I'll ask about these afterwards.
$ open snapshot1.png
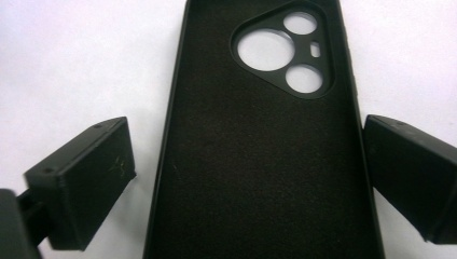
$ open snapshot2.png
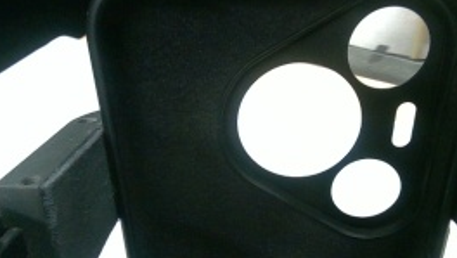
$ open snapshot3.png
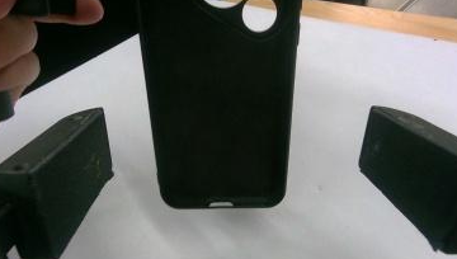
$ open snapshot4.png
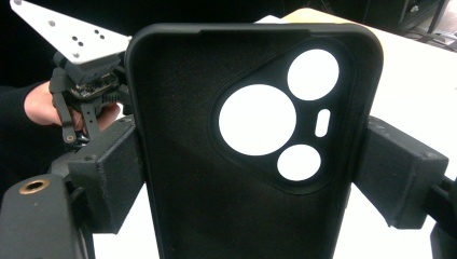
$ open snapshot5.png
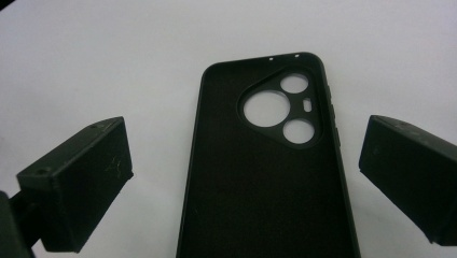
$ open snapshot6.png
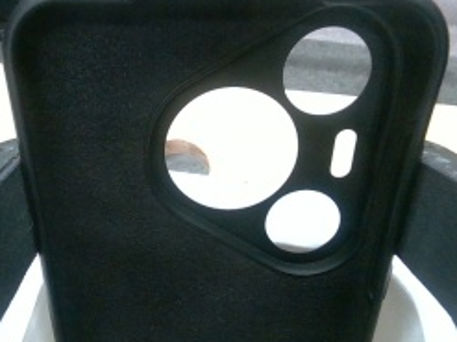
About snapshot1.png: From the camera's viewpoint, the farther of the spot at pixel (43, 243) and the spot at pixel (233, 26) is the spot at pixel (233, 26).
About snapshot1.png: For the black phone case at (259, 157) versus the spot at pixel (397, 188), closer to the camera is the spot at pixel (397, 188).
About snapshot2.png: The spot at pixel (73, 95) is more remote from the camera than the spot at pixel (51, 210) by 45 cm.
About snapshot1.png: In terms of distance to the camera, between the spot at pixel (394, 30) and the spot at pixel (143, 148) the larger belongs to the spot at pixel (394, 30).
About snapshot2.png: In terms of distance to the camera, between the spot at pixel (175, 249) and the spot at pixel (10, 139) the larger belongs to the spot at pixel (10, 139).
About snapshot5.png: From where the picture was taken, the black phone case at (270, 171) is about 12 cm away.
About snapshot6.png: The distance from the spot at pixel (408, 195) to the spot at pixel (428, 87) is 2 cm.
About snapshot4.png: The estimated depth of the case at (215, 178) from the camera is 9 cm.
